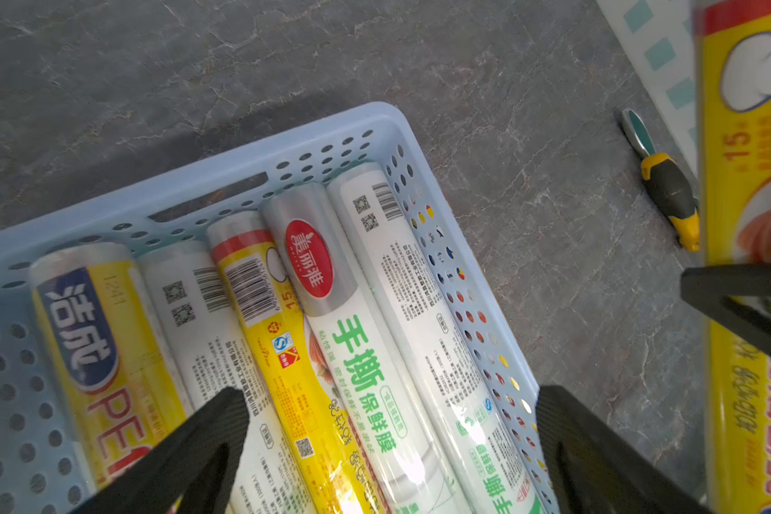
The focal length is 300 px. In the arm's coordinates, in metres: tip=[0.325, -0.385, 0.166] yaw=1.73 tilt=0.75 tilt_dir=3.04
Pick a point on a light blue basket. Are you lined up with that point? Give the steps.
Light blue basket: at (26, 456)
Where the gripper would land if lowered straight down: (347, 363)
Error right in the picture ~ -0.149 m
Error up in the picture ~ -0.031 m
Picture right, in the arm's axes = (cos(yaw), sin(yaw)) = (cos(1.73), sin(1.73)) = (-0.159, 0.987)
Picture up, in the arm's axes = (-sin(yaw), cos(yaw)) = (-0.987, -0.159)
Move = error right * picture right + error up * picture up = -0.149 * (-0.159, 0.987) + (-0.031) * (-0.987, -0.159) = (0.054, -0.142) m
New position = tip + move = (0.325, -0.385) + (0.054, -0.142) = (0.379, -0.527) m
Length of the move = sqrt(0.054**2 + (-0.142)**2) = 0.152 m
Lined up (within 0.02 m)? 0.152 >= 0.02, so no
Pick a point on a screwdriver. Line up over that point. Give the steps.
Screwdriver: at (664, 180)
Where the gripper would land if lowered straight down: (347, 363)
Error right in the picture ~ 0.338 m
Error up in the picture ~ 0.157 m
Picture right, in the arm's axes = (cos(yaw), sin(yaw)) = (cos(1.73), sin(1.73)) = (-0.159, 0.987)
Picture up, in the arm's axes = (-sin(yaw), cos(yaw)) = (-0.987, -0.159)
Move = error right * picture right + error up * picture up = 0.338 * (-0.159, 0.987) + 0.157 * (-0.987, -0.159) = (-0.209, 0.309) m
New position = tip + move = (0.325, -0.385) + (-0.209, 0.309) = (0.116, -0.076) m
Length of the move = sqrt((-0.209)**2 + 0.309**2) = 0.373 m
Lined up already (within 0.02 m)? 0.373 >= 0.02, so no
